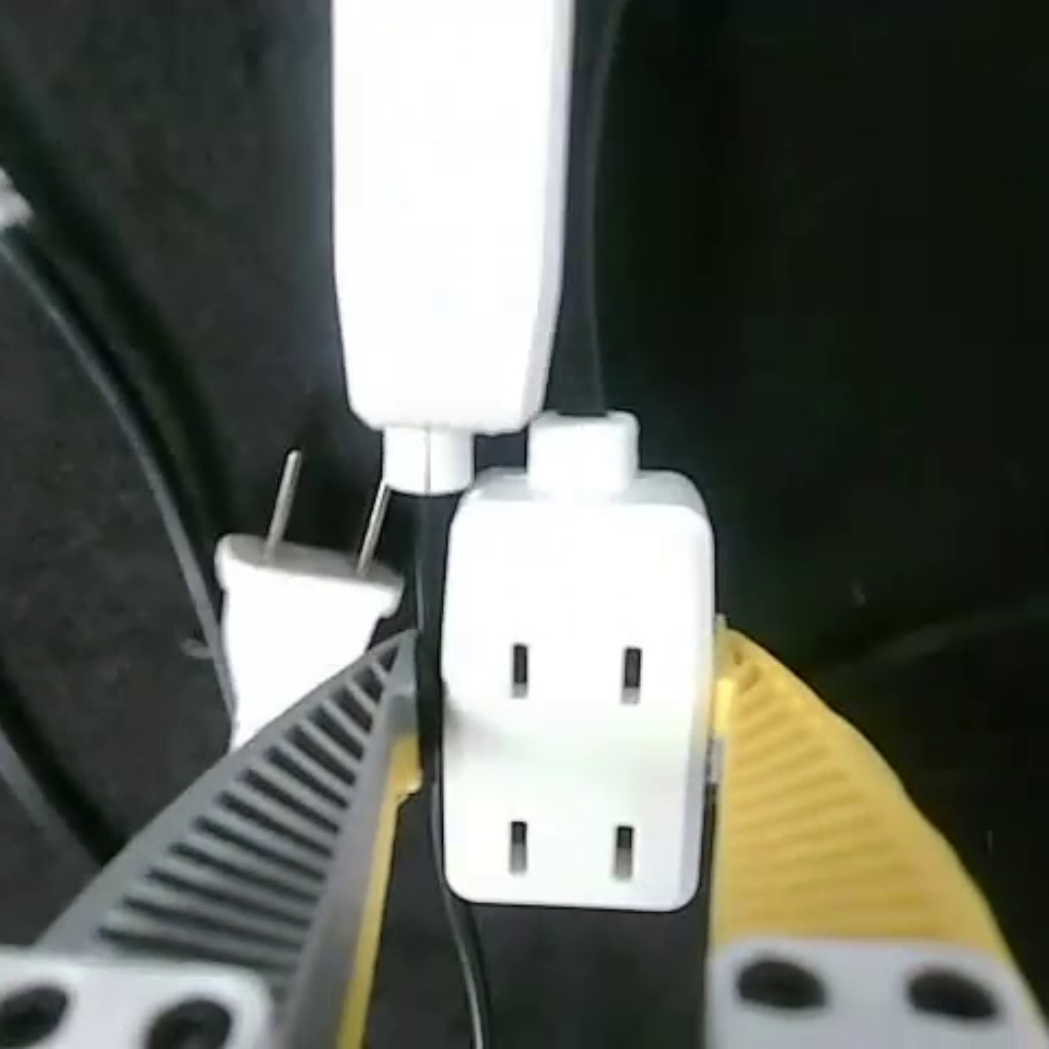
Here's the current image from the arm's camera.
Can I get the width of the white outlet block at <578, 578>? A rough figure will do. Reply in plain English.
I'd say 30 mm.

Work out how far the white two-prong plug at <307, 606> is from the camera's viewpoint. A rough figure will do. Reply in plain English.
It's 127 mm away.

How much distance separates the camera from the white outlet block at <578, 578>? A rough figure will do. Reply in plain English.
About 106 mm.

